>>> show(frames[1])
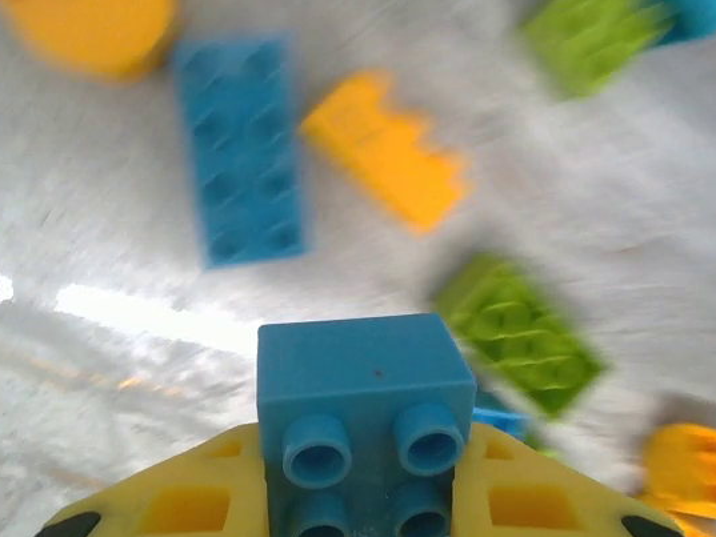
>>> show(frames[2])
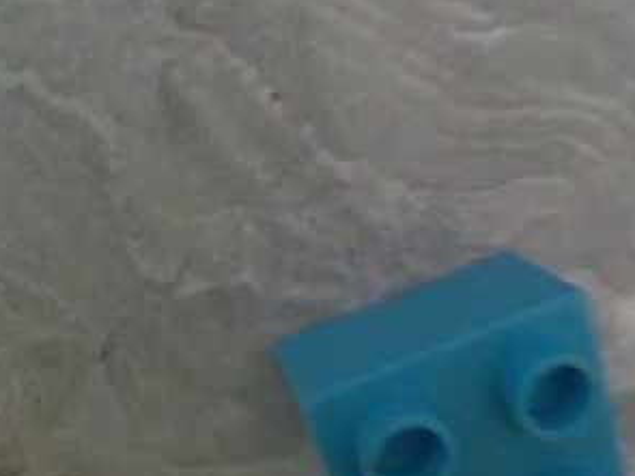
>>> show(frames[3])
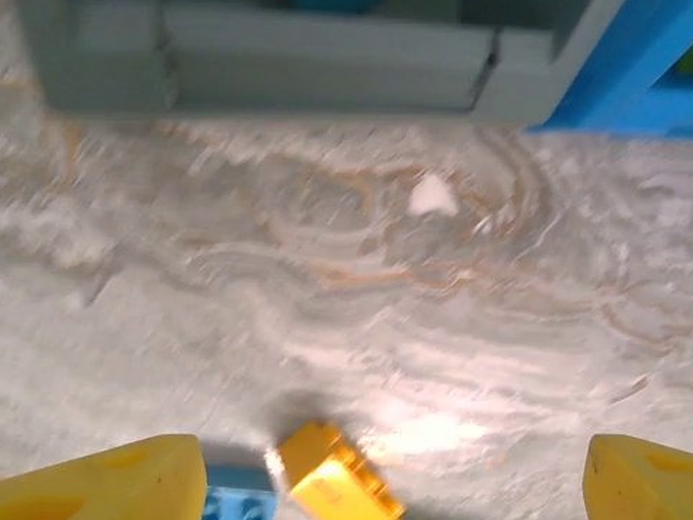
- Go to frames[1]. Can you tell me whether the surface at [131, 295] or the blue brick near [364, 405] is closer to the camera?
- the blue brick near [364, 405]
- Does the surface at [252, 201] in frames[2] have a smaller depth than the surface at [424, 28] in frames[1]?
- yes
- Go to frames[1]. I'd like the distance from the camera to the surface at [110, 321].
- ~171 mm
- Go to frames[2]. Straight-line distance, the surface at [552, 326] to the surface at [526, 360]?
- ~5 mm
